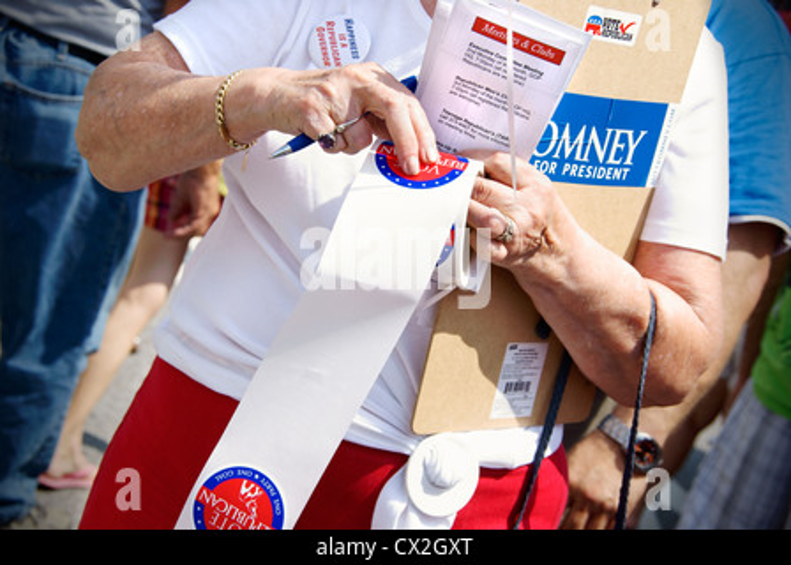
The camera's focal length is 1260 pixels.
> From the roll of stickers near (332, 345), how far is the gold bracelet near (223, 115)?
22.0 cm
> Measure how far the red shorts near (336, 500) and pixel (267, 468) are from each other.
13.4 cm
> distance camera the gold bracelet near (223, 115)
108.8 cm
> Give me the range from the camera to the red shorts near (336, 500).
120.3 cm
